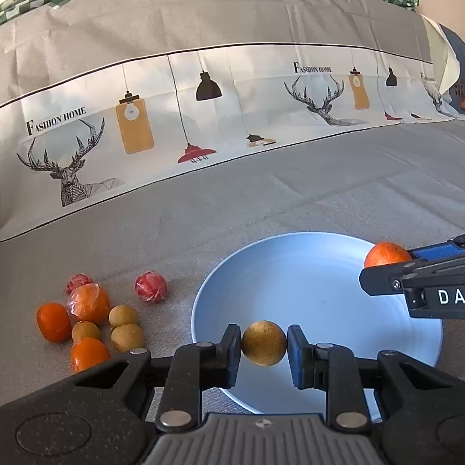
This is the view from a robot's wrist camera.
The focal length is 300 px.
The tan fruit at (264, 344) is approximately 2.2 cm in width.
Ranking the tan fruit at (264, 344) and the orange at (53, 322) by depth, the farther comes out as the orange.
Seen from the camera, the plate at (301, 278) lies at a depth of 28.2 cm.
